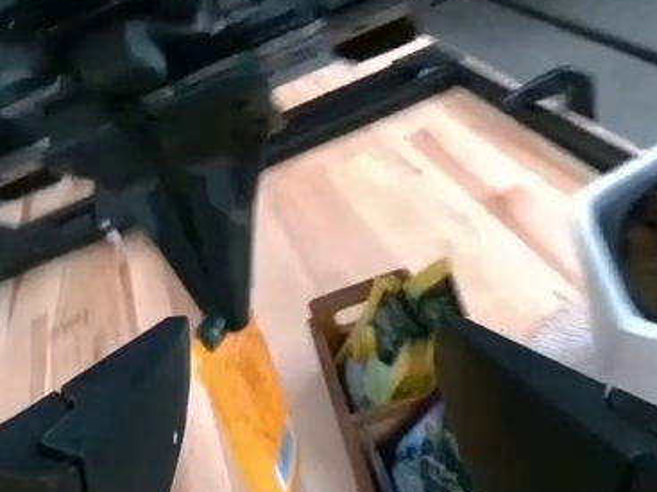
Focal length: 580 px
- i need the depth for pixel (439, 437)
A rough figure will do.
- Looks like 30 centimetres.
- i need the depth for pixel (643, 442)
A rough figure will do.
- Looks like 6 centimetres.
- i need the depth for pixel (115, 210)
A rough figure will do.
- Looks like 61 centimetres.
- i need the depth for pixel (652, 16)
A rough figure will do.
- Looks like 247 centimetres.
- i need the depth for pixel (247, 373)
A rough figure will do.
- Looks like 19 centimetres.
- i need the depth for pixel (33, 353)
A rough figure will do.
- Looks like 50 centimetres.
